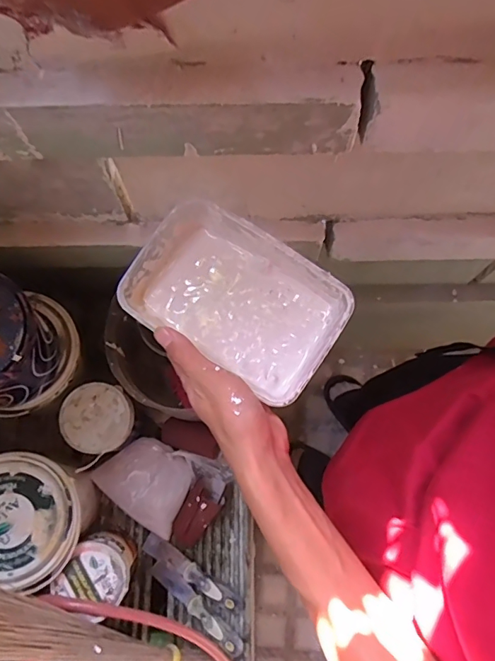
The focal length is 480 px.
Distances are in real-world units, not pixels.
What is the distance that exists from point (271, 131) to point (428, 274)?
0.612 meters

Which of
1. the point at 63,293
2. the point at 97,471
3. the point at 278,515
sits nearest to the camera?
the point at 278,515

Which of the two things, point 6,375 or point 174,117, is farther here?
point 6,375

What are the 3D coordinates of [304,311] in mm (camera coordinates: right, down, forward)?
(49, -16, 411)

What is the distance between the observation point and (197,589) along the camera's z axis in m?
0.820

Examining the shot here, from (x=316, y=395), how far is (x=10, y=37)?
1.228 meters

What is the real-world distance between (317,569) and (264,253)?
9.79 inches

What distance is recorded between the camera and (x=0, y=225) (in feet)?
2.279

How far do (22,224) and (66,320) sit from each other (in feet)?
0.505

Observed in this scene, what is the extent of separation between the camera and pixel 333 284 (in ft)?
1.278

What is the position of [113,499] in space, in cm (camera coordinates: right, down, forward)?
(-23.3, 29.4, 82.7)

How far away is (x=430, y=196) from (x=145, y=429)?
1.984ft

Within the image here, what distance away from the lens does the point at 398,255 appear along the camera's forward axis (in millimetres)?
748

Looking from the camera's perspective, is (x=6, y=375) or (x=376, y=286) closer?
(x=6, y=375)

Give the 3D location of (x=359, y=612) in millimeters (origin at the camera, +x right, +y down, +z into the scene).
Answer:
(73, 183, 309)

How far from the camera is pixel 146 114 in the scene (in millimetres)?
438

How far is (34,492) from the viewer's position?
678mm

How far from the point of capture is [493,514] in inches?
12.29

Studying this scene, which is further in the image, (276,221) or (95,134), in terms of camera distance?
(276,221)

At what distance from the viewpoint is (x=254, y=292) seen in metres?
0.417

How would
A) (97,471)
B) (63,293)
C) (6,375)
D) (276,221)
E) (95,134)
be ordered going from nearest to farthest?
(95,134), (6,375), (276,221), (97,471), (63,293)

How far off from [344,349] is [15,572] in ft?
3.656

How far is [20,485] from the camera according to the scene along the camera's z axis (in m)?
0.678
